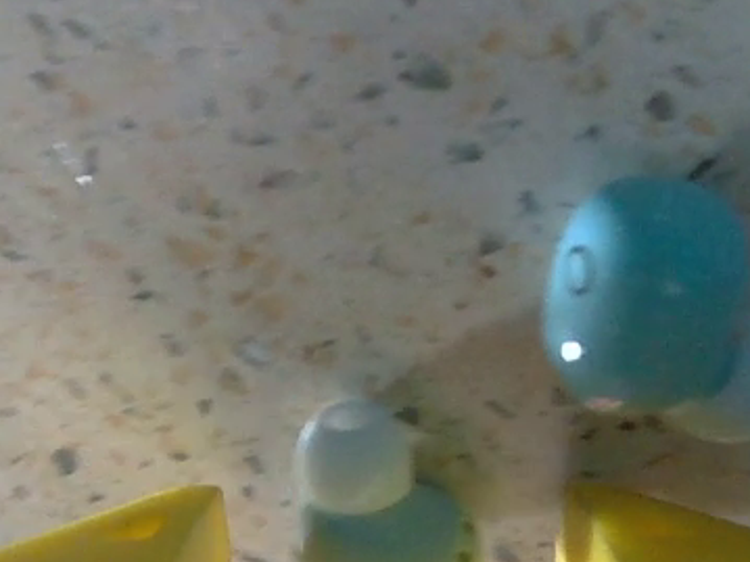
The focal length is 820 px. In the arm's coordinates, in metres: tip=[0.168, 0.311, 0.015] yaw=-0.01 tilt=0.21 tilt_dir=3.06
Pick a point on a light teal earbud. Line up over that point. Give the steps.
Light teal earbud: pixel (379, 531)
Going straight down, the gripper lands at: (391, 527)
Error right in the picture ≈ -0.001 m
Error up in the picture ≈ 0.001 m
Picture right, in the arm's axes = (cos(yaw), sin(yaw)) = (cos(-0.01), sin(-0.01)) = (1.000, -0.010)
Picture up, in the arm's axes = (-sin(yaw), cos(yaw)) = (0.010, 1.000)
Move = error right × picture right + error up × picture up = -0.001 × (1.000, -0.010) + 0.001 × (0.010, 1.000) = (-0.001, 0.001) m
Target = tip + move = (0.168, 0.311) + (-0.001, 0.001) = (0.167, 0.312) m
Length of the move = √((-0.001)² + 0.001²) = 0.001 m
Already lined up (within 0.02 m)? 0.001 < 0.02, so yes
